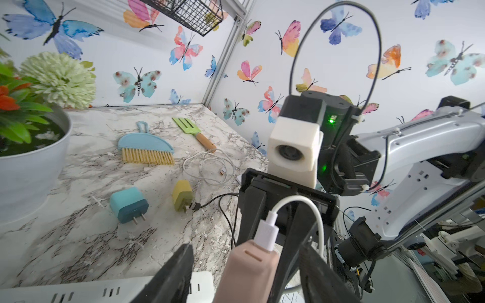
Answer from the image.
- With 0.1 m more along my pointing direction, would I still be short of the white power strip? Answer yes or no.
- no
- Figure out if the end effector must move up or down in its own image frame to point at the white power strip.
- down
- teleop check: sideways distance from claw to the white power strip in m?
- 0.152 m to the left
